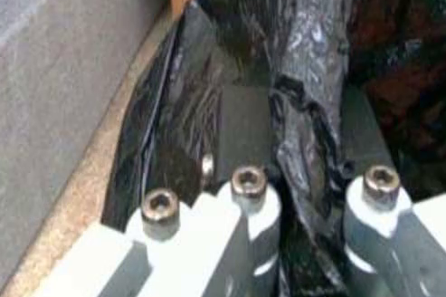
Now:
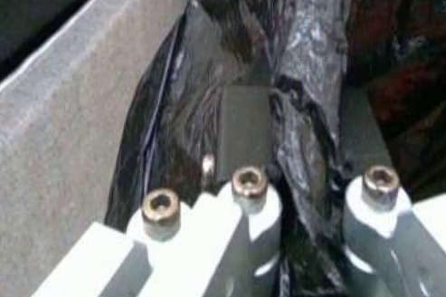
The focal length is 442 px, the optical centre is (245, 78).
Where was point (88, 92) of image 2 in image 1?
[19, 71]
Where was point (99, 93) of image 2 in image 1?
[32, 72]
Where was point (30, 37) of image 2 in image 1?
out of view
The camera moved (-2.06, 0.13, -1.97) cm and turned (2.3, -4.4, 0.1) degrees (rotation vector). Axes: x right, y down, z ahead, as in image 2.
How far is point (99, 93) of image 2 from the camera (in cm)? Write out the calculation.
In image 1: (32, 72)
Lens distortion: small
Without the rotation = (32, 72) rotated by (-2.3, 4.4, -0.1) degrees = (72, 90)
Parallax in x = 72 − 99 = -27 px
Pixels from centre = 72 − 245 = -173 px
Depth = (focal length × move right − pixels from centre × move ahead) ÷ parallax = (442 × (-2.06) − (-173) × (-1.97)) ÷ (-27) = (-910.52 − 340.81) ÷ (-27) = -1251.33 ÷ (-27) = 46.3 cm
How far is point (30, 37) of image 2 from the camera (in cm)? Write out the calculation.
In image 1: out of view, so can't triangulate
Depth by eye ≈ 40.1 cm
